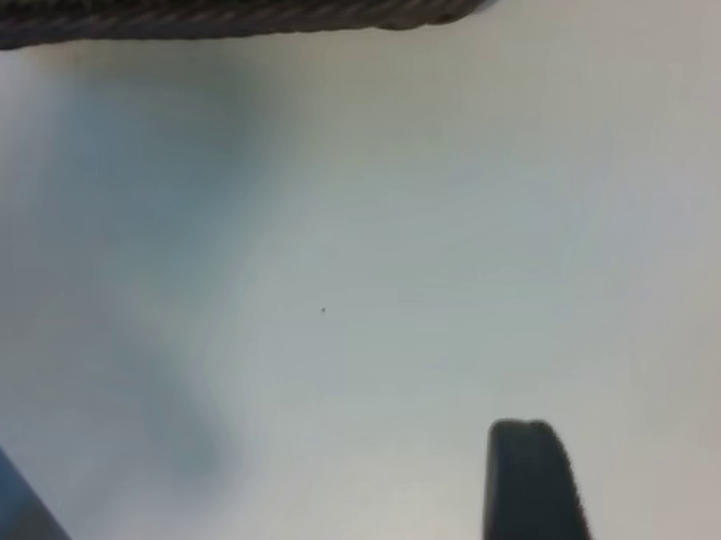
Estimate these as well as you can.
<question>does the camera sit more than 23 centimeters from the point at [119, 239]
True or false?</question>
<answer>True</answer>
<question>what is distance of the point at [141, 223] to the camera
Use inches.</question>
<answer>It's 12.1 inches away.</answer>
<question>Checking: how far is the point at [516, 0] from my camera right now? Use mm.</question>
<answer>Around 265 millimeters.</answer>
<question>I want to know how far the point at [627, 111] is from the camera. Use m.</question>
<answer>0.260 meters, roughly.</answer>
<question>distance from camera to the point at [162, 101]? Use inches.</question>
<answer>Maybe 11.9 inches.</answer>
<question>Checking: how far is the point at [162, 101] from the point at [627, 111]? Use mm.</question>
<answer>approx 164 millimeters</answer>
